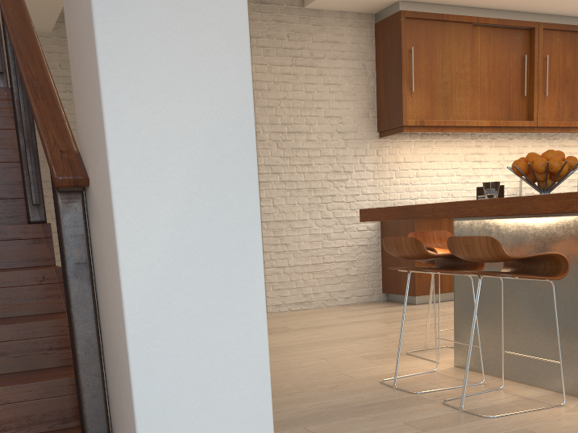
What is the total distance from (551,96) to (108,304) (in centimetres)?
672

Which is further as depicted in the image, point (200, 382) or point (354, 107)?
point (354, 107)

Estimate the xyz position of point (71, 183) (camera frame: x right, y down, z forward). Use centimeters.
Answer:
(-69, -10, 229)

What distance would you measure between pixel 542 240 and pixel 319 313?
354 cm

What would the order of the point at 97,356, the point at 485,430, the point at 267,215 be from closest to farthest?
the point at 97,356
the point at 485,430
the point at 267,215

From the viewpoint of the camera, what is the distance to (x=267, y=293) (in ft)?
22.5

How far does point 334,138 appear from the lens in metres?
7.23

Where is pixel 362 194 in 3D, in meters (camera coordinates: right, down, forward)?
(0.74, -0.21, 7.35)

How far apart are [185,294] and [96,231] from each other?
1.32 ft

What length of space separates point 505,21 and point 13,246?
5.88 m

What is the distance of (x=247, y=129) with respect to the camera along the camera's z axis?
2204mm

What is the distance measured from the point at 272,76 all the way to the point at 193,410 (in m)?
5.21

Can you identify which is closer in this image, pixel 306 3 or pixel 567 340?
pixel 567 340

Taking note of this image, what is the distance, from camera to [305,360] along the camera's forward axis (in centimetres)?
440

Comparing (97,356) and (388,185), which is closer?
(97,356)

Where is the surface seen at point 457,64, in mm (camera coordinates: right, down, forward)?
(1641, -1437, 7343)

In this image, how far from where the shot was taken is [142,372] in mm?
2032

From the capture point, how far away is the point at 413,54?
713 cm

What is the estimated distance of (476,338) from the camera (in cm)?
380

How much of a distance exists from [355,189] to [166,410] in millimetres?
5422

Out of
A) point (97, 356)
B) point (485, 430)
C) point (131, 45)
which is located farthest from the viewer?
point (485, 430)

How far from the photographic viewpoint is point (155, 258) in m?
2.07

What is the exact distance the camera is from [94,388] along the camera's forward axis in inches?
92.9
